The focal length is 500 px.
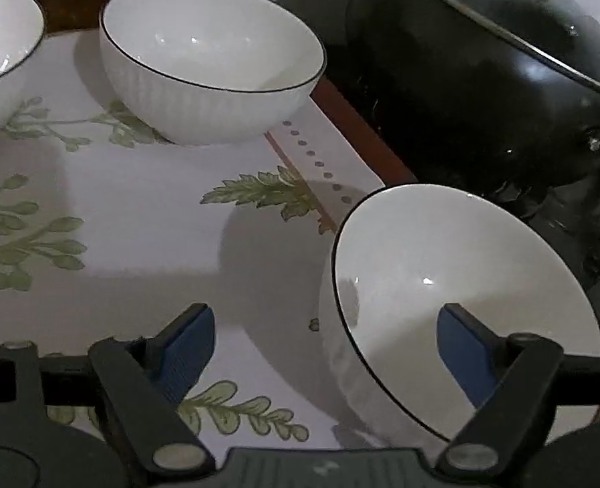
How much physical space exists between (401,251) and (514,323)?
0.209 feet

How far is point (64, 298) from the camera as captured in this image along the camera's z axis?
18.4 centimetres

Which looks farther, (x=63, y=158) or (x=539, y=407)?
(x=63, y=158)

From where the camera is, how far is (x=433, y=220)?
207mm

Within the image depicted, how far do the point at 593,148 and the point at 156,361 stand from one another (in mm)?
301

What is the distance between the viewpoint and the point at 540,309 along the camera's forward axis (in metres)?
0.201

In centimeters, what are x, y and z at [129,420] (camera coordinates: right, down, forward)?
(-2.7, 2.8, 7.2)

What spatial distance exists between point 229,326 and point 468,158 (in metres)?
0.213

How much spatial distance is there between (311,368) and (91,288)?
3.74 inches

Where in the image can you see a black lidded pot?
[498, 65]

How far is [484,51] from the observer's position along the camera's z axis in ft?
0.892

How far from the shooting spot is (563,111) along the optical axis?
0.902 ft

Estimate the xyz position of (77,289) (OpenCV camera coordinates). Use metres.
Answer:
(-0.090, 0.020, 0.188)

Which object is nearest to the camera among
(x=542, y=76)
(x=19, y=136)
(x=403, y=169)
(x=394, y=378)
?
(x=394, y=378)

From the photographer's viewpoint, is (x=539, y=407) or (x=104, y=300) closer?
(x=539, y=407)

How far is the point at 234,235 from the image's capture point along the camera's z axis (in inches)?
9.24

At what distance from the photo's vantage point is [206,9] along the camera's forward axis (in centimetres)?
27.2

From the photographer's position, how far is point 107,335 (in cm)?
18.1
